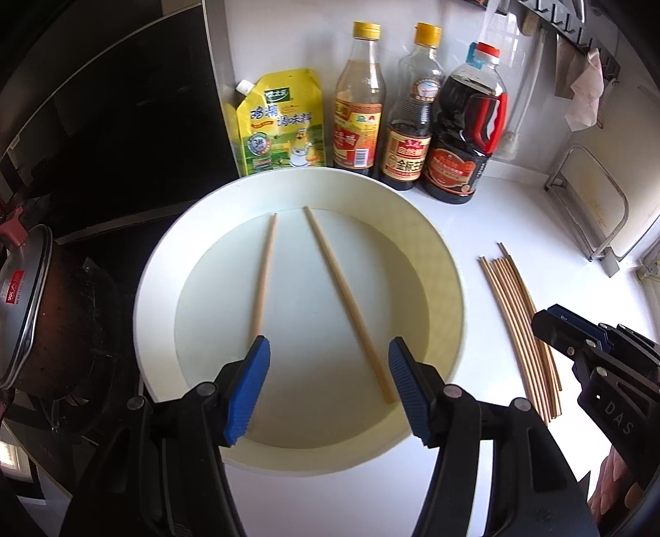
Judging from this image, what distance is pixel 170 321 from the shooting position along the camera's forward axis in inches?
8.68

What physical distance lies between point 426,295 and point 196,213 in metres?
0.259

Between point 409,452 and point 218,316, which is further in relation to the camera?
point 218,316

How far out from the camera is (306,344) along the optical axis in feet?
0.726

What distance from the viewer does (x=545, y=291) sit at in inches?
10.95

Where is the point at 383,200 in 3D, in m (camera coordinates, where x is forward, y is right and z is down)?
(0.262, 0.058, -0.082)

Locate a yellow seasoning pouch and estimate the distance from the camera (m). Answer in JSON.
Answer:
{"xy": [281, 124], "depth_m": 0.318}

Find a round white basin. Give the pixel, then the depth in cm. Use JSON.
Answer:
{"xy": [165, 256], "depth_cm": 21.7}

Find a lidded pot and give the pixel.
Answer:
[25,306]

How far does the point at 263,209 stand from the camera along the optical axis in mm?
295

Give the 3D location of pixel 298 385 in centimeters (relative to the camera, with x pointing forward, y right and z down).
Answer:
(20.2, -2.6, 9.3)

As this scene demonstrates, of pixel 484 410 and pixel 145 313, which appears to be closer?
pixel 484 410

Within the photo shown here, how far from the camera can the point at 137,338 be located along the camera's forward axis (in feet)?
0.520

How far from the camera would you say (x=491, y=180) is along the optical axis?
0.412 m

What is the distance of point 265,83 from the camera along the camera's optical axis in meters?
0.272

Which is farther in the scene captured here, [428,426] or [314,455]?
[314,455]

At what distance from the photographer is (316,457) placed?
0.147m

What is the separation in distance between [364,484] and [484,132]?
0.437m

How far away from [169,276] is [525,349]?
0.416 m

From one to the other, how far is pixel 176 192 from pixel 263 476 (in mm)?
386
